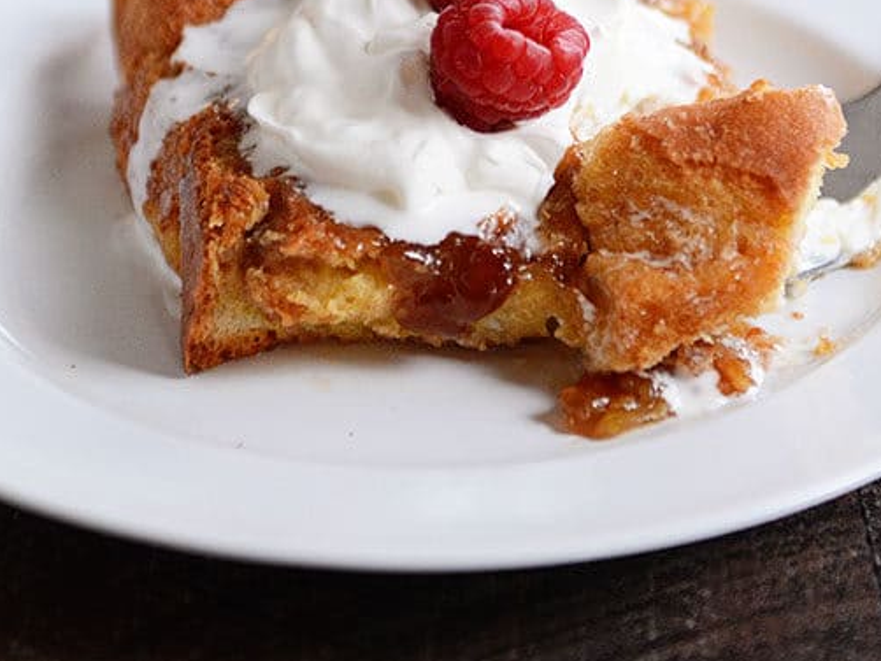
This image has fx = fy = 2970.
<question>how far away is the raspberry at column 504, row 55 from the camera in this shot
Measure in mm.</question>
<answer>About 398 mm</answer>
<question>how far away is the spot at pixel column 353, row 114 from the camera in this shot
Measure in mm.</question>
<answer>About 411 mm</answer>
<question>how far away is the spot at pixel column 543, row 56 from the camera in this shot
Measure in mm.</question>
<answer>About 402 mm</answer>
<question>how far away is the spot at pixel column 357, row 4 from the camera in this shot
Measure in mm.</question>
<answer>About 427 mm</answer>
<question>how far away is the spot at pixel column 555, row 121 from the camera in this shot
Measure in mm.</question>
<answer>About 410 mm</answer>
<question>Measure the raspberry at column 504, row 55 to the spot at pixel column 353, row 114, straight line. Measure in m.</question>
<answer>About 0.026 m</answer>
